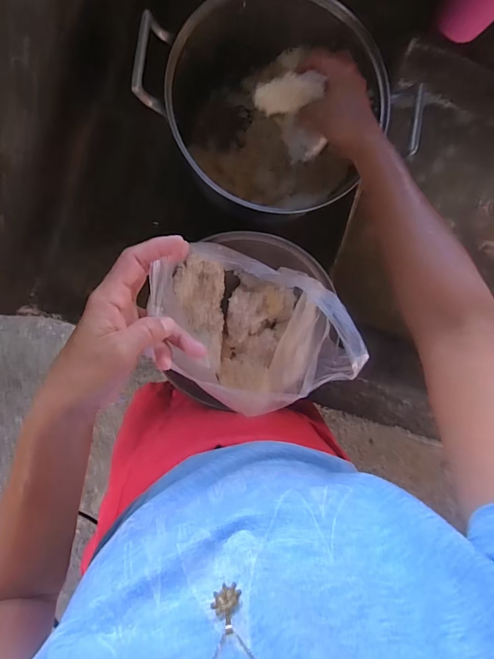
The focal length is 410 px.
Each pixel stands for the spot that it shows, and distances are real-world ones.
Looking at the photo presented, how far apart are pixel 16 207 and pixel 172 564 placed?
1.284ft

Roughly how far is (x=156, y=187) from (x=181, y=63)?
0.169m

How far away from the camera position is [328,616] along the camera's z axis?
0.200 metres

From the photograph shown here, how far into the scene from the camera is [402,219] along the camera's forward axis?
1.238 feet

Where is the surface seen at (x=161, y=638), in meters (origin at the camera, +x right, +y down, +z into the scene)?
(-0.044, 0.158, 0.208)

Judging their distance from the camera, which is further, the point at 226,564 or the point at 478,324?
the point at 478,324

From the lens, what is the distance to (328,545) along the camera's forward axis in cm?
23.6

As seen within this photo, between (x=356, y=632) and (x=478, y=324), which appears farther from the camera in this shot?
(x=478, y=324)

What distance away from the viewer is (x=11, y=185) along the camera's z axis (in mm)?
411

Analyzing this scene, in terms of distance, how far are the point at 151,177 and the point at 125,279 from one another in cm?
34.3

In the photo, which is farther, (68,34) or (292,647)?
(68,34)

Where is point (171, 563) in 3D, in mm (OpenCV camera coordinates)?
(-42, 132, 229)

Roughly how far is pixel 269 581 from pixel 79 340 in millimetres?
186

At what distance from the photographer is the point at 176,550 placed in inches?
9.10

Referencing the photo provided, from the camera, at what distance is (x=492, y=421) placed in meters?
0.264

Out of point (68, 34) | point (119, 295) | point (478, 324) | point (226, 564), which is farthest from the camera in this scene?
point (68, 34)

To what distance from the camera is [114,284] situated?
0.933ft

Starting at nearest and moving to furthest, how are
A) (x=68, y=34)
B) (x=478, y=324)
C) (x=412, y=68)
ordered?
(x=478, y=324)
(x=68, y=34)
(x=412, y=68)

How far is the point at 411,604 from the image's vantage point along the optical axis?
0.672ft

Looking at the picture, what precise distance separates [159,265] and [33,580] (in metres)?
0.264

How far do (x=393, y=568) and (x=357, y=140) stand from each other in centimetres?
36.0

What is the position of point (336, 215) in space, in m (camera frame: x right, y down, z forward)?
(0.129, -0.165, 0.586)

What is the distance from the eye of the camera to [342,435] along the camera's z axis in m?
1.362
